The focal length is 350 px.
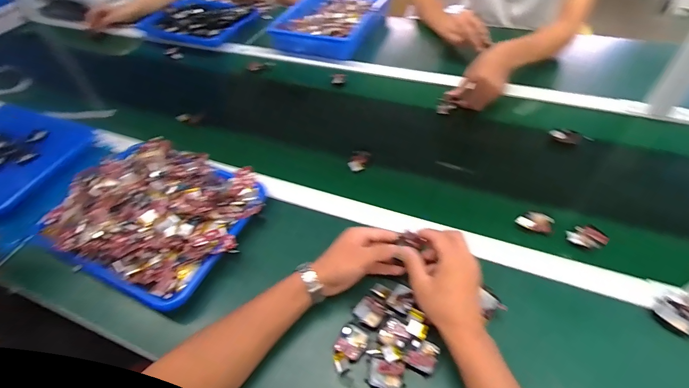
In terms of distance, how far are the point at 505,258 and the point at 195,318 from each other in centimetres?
46.6

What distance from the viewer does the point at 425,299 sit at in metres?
0.42

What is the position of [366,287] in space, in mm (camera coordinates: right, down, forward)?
(31, 133, 497)

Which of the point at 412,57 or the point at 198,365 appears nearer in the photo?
the point at 198,365

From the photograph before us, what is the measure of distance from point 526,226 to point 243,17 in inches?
37.11

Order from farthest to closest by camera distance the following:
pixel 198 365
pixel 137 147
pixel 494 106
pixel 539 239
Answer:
pixel 494 106
pixel 137 147
pixel 539 239
pixel 198 365

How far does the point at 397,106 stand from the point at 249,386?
0.94m

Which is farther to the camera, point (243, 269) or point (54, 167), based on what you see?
point (54, 167)

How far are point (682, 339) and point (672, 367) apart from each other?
0.123 feet

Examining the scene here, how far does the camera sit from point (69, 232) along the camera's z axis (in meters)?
0.55

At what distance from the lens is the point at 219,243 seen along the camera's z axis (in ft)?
1.75

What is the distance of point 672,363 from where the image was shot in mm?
436

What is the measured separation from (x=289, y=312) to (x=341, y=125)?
771 millimetres

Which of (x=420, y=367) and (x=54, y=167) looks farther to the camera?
(x=54, y=167)

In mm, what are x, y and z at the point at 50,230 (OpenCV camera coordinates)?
(-465, 58, 552)

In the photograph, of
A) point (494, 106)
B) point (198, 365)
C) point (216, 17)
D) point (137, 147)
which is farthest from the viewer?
point (216, 17)

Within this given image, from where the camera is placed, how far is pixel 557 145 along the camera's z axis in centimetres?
68.3

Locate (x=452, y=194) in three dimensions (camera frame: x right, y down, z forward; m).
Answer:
(0.185, 0.001, 0.599)

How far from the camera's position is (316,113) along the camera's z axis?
3.457 feet

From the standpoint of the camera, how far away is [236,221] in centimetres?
55.6

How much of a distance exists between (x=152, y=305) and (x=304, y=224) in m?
0.26

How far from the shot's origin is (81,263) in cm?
51.6

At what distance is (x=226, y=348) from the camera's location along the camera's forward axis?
403mm
